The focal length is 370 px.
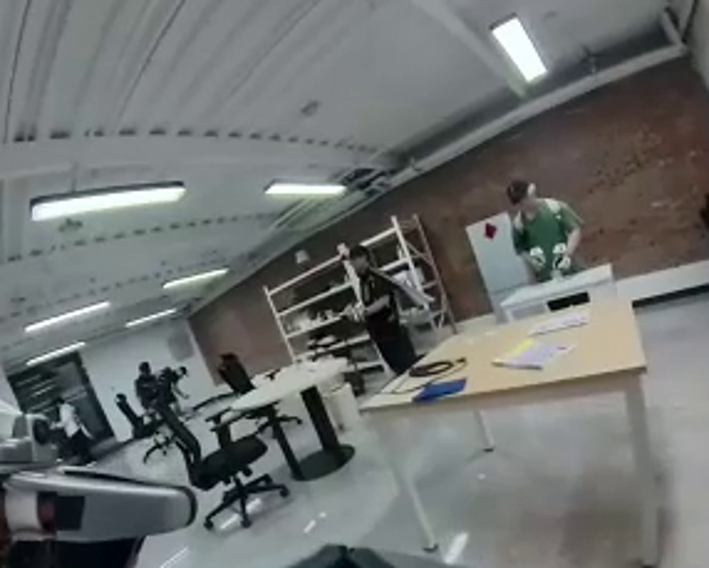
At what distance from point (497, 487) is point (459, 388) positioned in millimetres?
882

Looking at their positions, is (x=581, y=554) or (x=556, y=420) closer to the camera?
(x=581, y=554)

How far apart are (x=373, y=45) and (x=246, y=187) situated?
223.0cm

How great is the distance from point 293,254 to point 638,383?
218.88 inches

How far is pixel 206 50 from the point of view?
204.4 centimetres

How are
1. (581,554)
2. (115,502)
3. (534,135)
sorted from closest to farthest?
(115,502) → (581,554) → (534,135)

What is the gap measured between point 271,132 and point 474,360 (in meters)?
2.794

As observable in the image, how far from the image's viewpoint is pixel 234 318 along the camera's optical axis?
5953 millimetres

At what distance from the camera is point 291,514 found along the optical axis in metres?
2.052

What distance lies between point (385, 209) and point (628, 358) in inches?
188.34

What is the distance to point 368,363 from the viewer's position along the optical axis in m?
5.401

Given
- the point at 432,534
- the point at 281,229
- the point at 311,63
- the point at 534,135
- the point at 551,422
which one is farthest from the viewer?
the point at 281,229

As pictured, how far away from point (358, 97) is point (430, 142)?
1827 mm

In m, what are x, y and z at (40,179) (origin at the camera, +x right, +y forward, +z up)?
(-2.208, 2.265, 0.848)

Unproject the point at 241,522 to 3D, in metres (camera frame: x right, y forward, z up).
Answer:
(-0.742, 2.067, -1.523)

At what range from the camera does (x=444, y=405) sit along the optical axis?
45.20 inches

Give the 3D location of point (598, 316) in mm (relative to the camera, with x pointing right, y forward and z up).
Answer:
(998, 1405, -97)

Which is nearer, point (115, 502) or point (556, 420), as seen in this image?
point (115, 502)

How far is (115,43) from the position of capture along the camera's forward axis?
1.642 metres

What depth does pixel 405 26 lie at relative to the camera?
2509mm

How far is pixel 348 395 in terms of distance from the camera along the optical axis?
343.8 cm

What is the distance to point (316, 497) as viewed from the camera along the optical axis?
2.181 m
